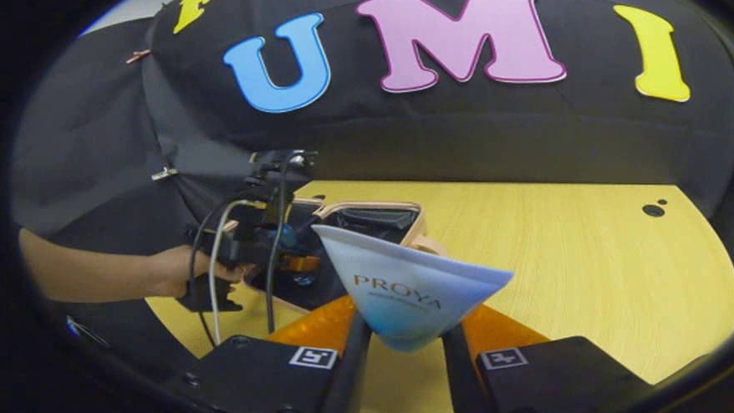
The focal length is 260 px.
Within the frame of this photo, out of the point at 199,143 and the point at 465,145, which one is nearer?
the point at 465,145

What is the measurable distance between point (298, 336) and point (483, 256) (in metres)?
0.36

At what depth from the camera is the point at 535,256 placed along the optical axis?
0.33 m

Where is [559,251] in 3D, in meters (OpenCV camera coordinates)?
(0.313, 0.085, 0.319)

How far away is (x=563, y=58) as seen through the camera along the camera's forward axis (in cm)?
25.5

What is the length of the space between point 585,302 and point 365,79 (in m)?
0.60

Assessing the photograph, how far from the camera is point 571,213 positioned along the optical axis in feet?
1.25

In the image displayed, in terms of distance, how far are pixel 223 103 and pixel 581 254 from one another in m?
0.96

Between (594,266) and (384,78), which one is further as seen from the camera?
(384,78)

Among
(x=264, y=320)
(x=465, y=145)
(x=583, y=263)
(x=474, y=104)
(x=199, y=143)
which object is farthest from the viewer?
(x=199, y=143)

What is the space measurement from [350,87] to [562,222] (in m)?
0.54

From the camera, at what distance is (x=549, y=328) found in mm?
209

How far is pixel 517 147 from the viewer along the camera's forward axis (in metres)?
0.45

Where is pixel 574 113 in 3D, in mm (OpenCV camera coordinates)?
(395, -214, 326)

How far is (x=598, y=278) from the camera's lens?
0.23 meters

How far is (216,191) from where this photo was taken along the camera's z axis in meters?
0.79

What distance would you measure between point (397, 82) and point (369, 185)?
1.119 ft

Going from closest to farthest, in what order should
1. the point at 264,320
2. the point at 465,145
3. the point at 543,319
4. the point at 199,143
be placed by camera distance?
the point at 543,319 < the point at 264,320 < the point at 465,145 < the point at 199,143

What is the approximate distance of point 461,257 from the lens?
38.8 centimetres

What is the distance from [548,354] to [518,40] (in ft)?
1.63

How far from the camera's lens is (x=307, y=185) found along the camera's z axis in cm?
83.9

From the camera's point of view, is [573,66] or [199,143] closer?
[573,66]

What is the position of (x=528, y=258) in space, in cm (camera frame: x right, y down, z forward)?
(25.4, 9.6, 33.4)
